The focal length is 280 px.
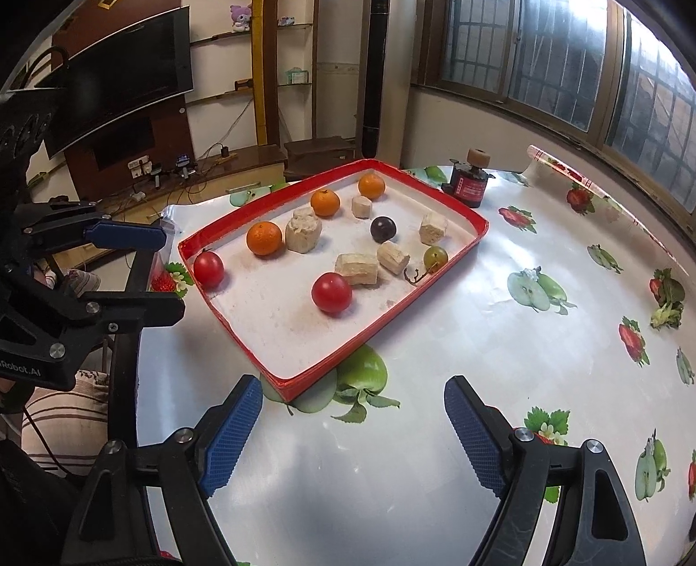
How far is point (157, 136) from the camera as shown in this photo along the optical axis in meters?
1.42

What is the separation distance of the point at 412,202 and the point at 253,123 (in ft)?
6.36

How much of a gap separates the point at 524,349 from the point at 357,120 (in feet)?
6.62

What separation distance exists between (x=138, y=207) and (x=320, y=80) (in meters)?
1.56

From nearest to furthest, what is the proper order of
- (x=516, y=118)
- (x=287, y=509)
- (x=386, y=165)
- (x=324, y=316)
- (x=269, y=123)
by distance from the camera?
(x=287, y=509), (x=324, y=316), (x=386, y=165), (x=516, y=118), (x=269, y=123)

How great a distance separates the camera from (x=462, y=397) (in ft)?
0.31

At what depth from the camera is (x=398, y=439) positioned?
0.520 feet

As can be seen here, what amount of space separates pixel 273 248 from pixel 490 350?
0.22 meters

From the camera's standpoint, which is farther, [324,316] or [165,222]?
[165,222]

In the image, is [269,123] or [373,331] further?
[269,123]

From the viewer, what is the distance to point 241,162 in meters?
1.64

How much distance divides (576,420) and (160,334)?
365 millimetres

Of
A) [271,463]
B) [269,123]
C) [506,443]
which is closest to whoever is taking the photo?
[506,443]

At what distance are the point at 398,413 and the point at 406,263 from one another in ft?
0.47

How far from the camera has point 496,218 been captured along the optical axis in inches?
14.74

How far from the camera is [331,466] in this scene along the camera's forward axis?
14.5 centimetres

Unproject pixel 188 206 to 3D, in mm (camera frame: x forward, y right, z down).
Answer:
(328, -219, -109)

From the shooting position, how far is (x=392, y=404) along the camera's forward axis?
0.580 ft

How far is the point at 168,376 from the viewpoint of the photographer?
0.17 meters

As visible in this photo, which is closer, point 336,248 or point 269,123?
point 336,248

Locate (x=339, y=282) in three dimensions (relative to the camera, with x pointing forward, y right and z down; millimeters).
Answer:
(218, -7, -1)

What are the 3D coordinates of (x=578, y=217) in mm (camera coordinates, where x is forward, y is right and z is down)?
(419, 480, -149)

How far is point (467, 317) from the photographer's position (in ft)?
0.77
